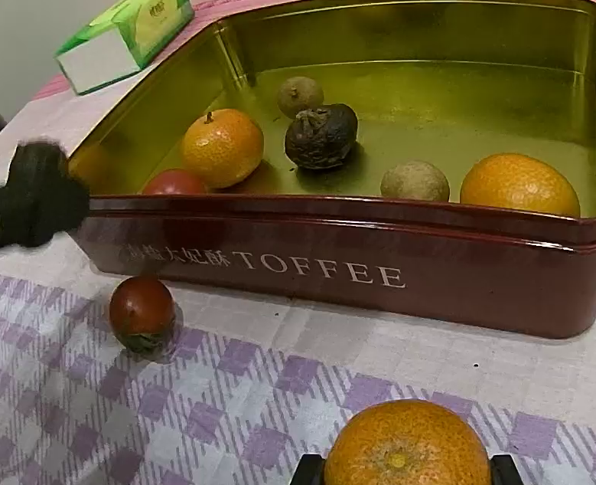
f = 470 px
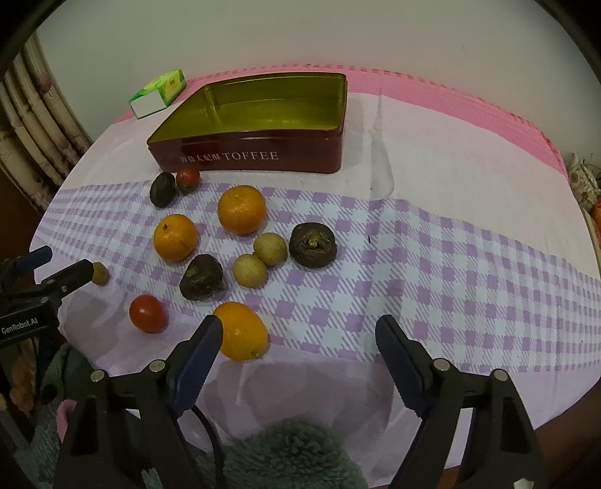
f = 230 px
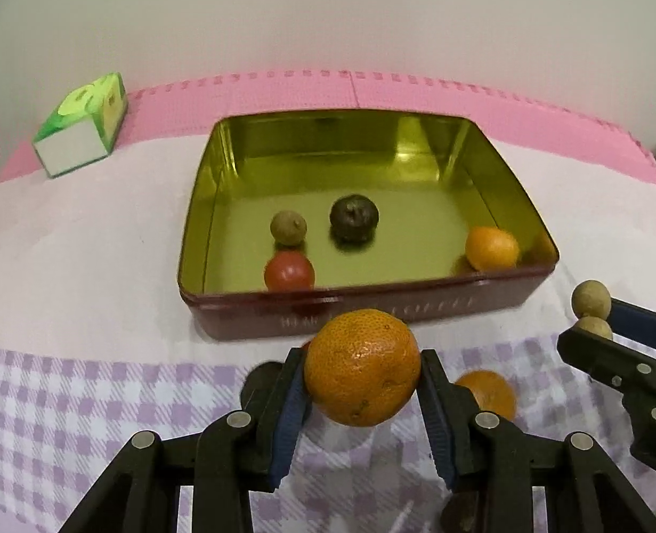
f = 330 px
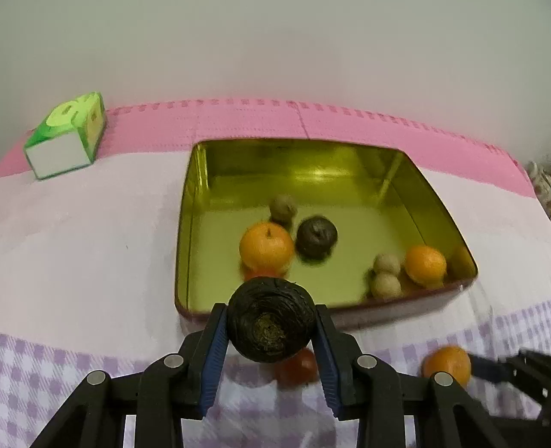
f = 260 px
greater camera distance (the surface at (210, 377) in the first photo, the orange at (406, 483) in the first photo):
the surface at (210, 377) in the first photo
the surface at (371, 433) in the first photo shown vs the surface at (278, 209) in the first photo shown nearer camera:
the surface at (371, 433) in the first photo shown
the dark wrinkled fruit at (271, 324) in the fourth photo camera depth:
0.102 metres
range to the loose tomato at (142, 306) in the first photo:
0.170 metres
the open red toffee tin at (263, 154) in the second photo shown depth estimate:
0.213 metres
